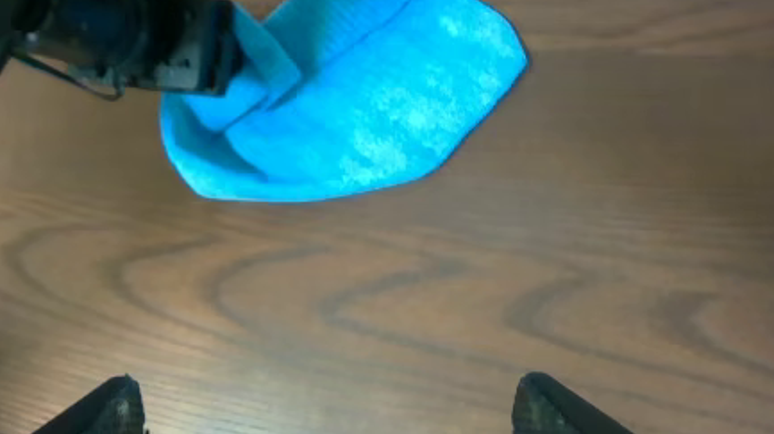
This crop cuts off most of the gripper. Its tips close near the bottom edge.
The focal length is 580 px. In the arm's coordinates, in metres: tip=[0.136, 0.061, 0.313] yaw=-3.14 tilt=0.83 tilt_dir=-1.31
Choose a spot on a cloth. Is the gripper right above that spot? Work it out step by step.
Cloth: at (387, 59)
Going straight down, the gripper lands at: (452, 426)
Error right in the picture ≈ -0.032 m
Error up in the picture ≈ 0.284 m
Picture right, in the arm's axes = (cos(yaw), sin(yaw)) = (cos(-3.14), sin(-3.14)) = (-1.000, -0.002)
Picture up, in the arm's axes = (-sin(yaw), cos(yaw)) = (0.002, -1.000)
Move = error right * picture right + error up * picture up = -0.032 * (-1.000, -0.002) + 0.284 * (0.002, -1.000) = (0.033, -0.284) m
Target = tip + move = (0.136, 0.061) + (0.033, -0.284) = (0.169, -0.223) m
Length of the move = sqrt(0.033^2 + (-0.284)^2) = 0.286 m
Lined up (within 0.02 m)? 0.286 >= 0.02, so no
